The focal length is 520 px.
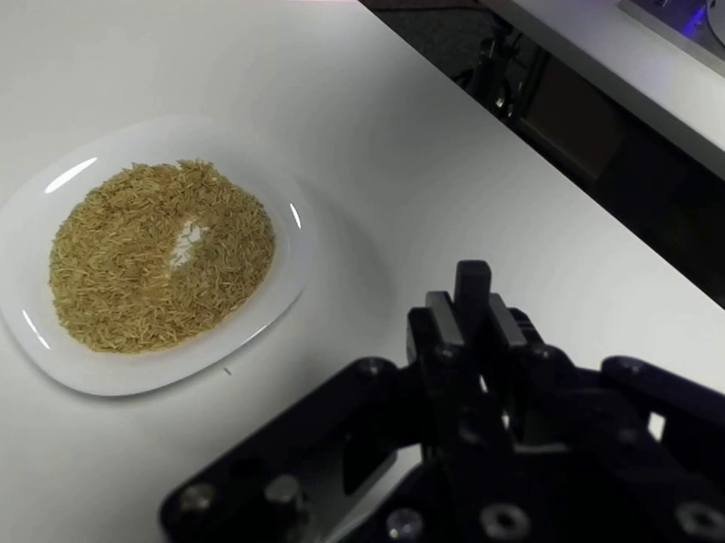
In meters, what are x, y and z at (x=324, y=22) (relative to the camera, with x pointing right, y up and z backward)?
(-0.039, 0.260, -0.538)

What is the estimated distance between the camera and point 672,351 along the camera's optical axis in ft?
1.206

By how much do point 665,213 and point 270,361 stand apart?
1.588 ft

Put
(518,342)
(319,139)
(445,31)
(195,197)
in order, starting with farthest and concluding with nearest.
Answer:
(445,31)
(319,139)
(195,197)
(518,342)

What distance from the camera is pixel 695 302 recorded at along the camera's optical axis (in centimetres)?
38.6

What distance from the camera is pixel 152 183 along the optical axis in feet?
1.329

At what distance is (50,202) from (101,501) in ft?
0.717

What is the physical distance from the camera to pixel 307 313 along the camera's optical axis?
37.5cm

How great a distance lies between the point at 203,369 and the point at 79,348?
0.255 ft

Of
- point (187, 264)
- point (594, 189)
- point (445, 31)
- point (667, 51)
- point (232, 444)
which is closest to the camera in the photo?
point (232, 444)

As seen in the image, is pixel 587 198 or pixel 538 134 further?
pixel 538 134

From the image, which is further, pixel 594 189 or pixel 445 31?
pixel 445 31

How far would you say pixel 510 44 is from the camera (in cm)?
63.2

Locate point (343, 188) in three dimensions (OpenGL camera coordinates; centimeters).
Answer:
(-1.6, 7.0, -43.2)

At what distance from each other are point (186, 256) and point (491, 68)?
0.444 m

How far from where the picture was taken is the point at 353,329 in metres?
0.370

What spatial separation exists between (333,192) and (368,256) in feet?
0.221

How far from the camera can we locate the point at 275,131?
0.460m

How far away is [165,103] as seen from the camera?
1.553ft

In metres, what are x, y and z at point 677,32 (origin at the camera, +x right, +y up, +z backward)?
(0.306, 0.232, -0.499)

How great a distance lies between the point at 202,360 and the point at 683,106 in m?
0.455

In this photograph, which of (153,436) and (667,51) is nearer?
(153,436)

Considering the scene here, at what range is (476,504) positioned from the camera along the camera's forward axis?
74 mm
